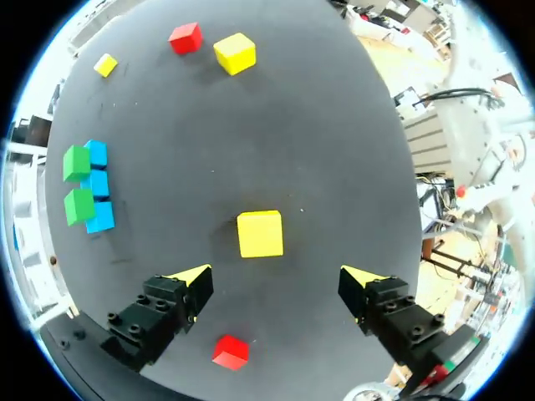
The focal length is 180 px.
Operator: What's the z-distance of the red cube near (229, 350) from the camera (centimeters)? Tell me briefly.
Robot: From the lens, the red cube near (229, 350) is about 13.3 centimeters away.
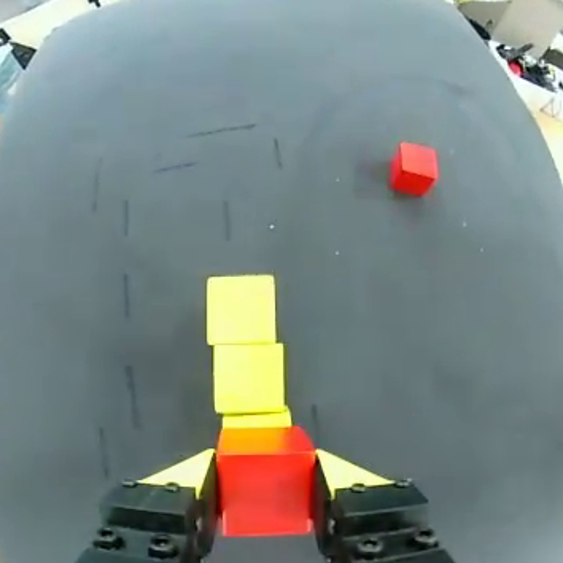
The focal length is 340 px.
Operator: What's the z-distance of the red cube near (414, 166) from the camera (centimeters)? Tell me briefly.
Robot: From the lens, the red cube near (414, 166) is about 21.7 centimeters away.
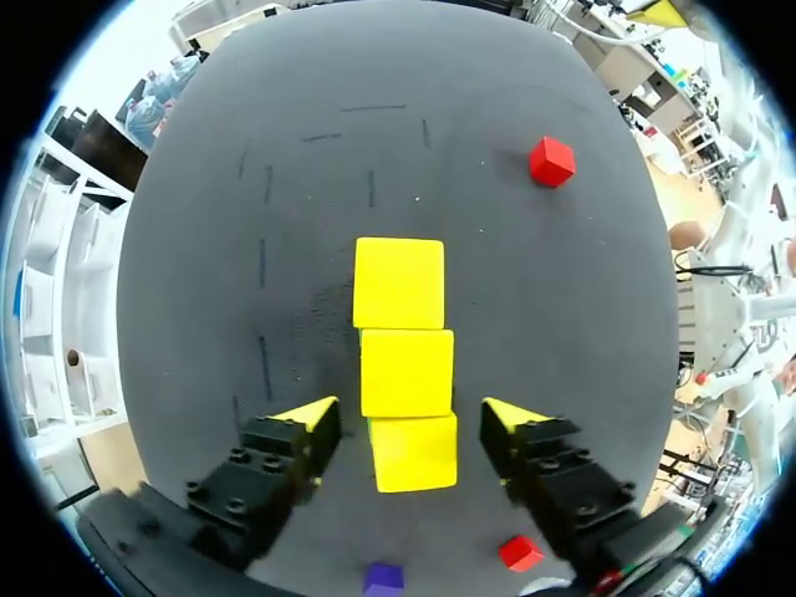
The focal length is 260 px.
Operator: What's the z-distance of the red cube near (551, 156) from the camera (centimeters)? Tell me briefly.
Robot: From the lens, the red cube near (551, 156) is about 16.4 centimeters away.
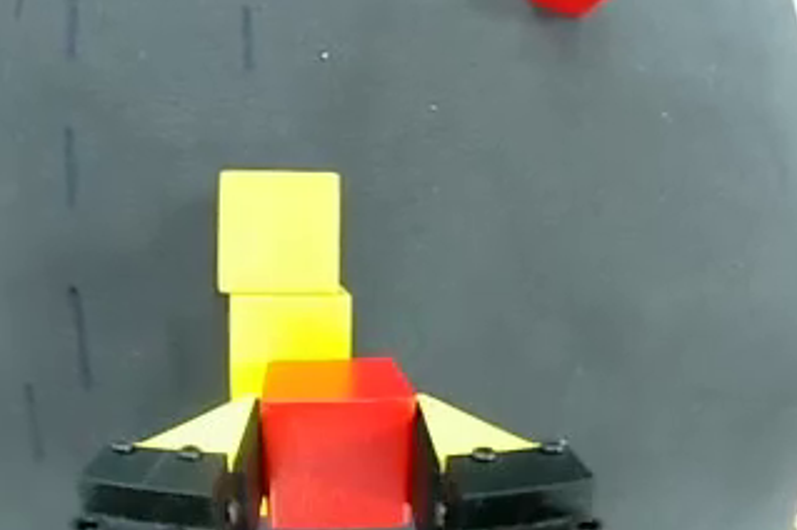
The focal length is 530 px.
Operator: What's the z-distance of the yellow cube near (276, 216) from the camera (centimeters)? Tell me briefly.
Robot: From the lens, the yellow cube near (276, 216) is about 13.0 centimeters away.
